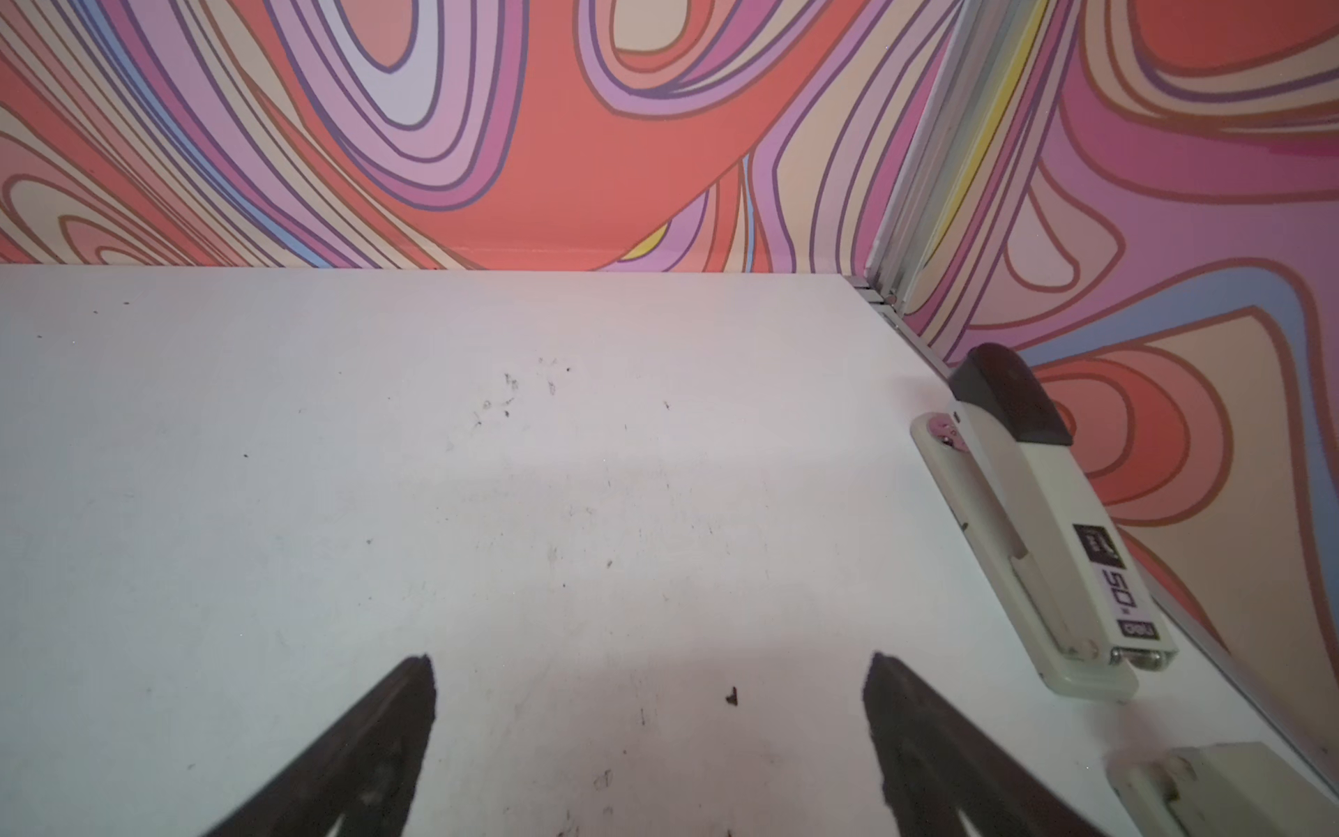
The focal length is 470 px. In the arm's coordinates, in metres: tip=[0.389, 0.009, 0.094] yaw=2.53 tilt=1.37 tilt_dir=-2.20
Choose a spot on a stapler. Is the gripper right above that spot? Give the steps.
Stapler: at (1044, 522)
Where the gripper would land: (625, 818)
Offset right in the picture ~ 0.169 m
Offset up in the picture ~ 0.086 m
Picture right, in the arm's axes = (cos(yaw), sin(yaw)) = (cos(2.53), sin(2.53)) = (-0.819, 0.574)
Picture up, in the arm's axes = (-sin(yaw), cos(yaw)) = (-0.574, -0.819)
Move = offset right * picture right + offset up * picture up = 0.169 * (-0.819, 0.574) + 0.086 * (-0.574, -0.819) = (-0.188, 0.027) m
New position = tip + move = (0.389, 0.009) + (-0.188, 0.027) = (0.201, 0.036) m
Length of the move = sqrt((-0.188)**2 + 0.027**2) = 0.190 m
Lined up (within 0.02 m)? 0.190 >= 0.02, so no
